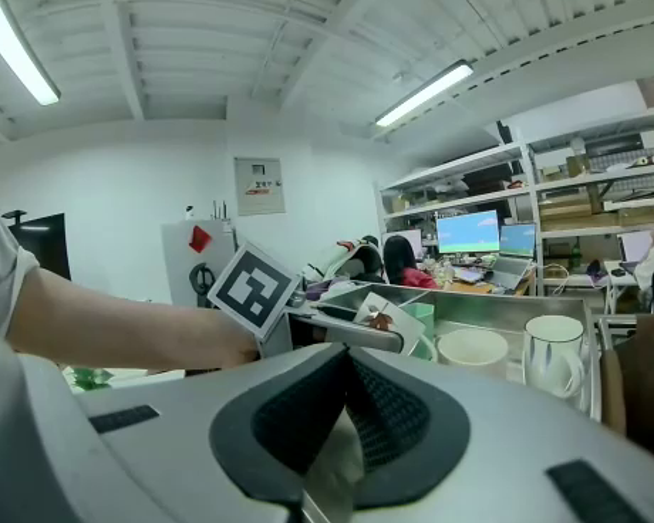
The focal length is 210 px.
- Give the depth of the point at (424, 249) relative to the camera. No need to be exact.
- About 2.05 m from the camera.
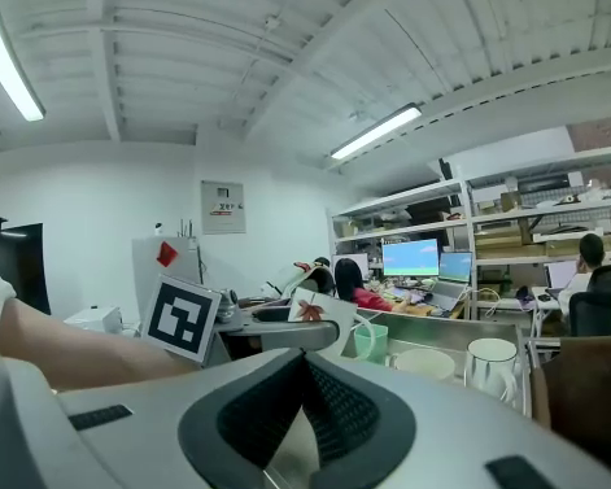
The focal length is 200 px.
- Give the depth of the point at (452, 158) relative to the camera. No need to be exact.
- About 3.84 m from the camera.
